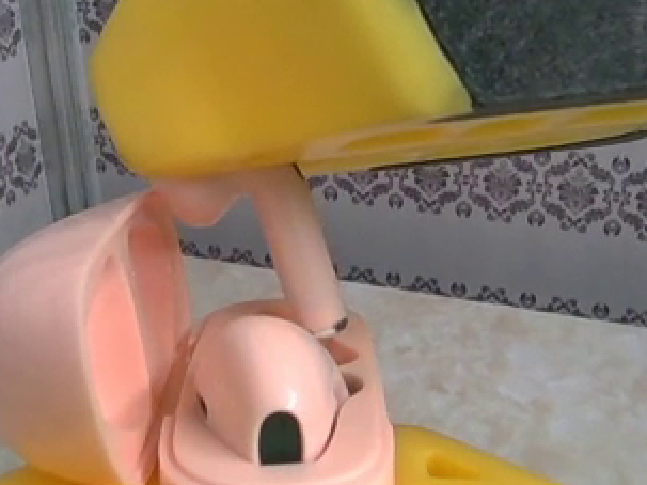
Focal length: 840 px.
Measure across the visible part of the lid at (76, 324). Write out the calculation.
Physical size ≈ 2.5 cm
Edge pixels: (40, 468), (107, 203)
Size in the image = √((107 - 40)² + (468 - 203)²) = 273 px
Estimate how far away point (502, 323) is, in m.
0.638
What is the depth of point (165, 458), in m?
0.068
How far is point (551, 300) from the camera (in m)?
0.717
